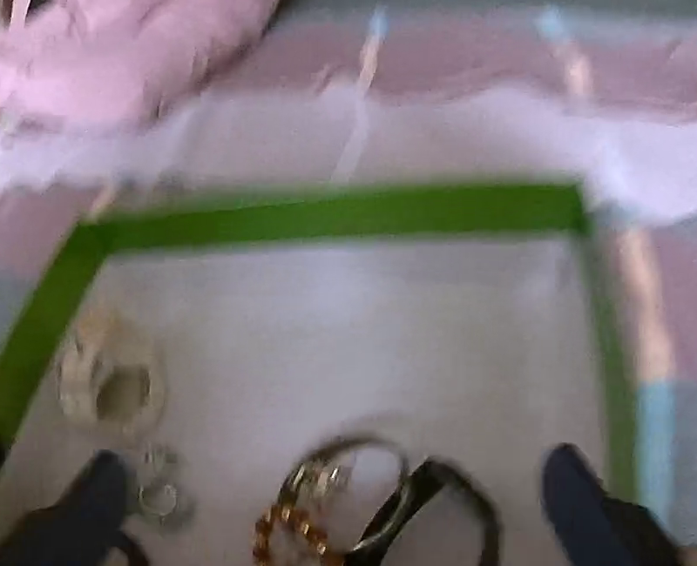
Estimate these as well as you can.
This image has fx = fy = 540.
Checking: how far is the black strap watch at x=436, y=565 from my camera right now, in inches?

Roughly 7.2in.

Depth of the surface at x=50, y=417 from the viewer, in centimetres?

Roughly 24.4cm.

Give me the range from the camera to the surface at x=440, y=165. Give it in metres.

Roughly 0.349m.

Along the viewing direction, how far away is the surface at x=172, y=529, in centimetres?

Roughly 21.2cm.

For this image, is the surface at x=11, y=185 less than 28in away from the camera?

Yes.

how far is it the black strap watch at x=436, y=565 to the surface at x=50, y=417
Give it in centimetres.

Roughly 20.4cm.

